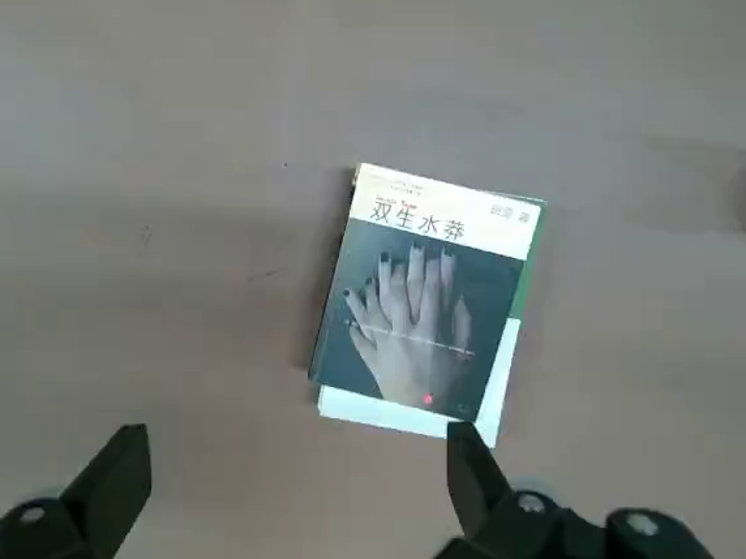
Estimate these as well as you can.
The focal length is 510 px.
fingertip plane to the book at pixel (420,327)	31 cm
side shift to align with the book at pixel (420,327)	Right by 9 cm
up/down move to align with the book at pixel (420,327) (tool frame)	Down by 6 cm
